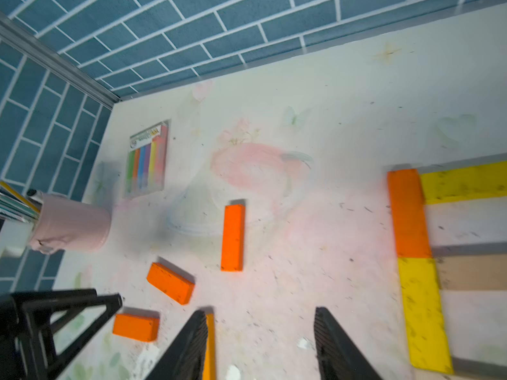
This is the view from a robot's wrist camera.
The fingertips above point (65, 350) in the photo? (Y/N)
Y
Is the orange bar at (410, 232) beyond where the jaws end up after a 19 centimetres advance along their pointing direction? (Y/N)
N
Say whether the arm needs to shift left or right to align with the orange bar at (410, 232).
right
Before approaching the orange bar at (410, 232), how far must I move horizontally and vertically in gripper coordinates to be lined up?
16.0 centimetres right and 4.8 centimetres down
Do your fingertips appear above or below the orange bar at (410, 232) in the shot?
below
